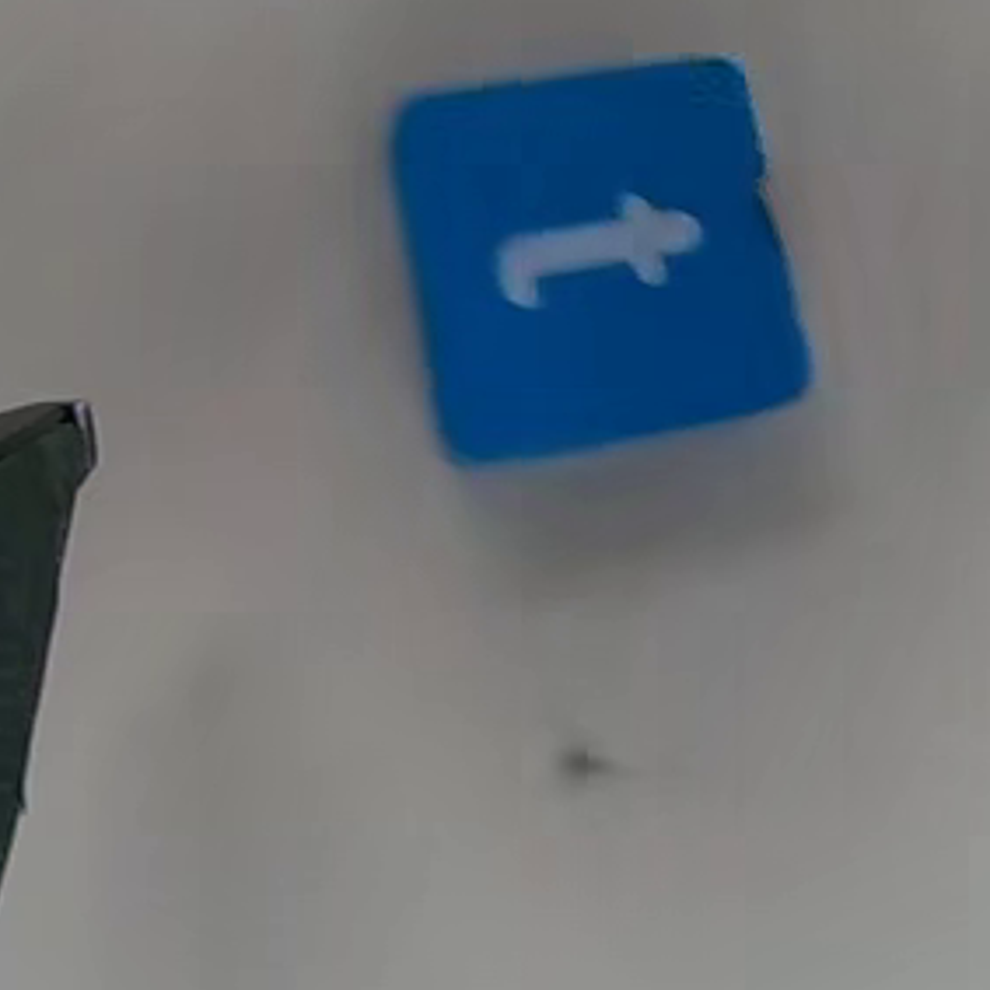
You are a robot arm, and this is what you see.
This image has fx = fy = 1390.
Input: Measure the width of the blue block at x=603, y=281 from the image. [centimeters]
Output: About 3.3 cm, judging by the image.
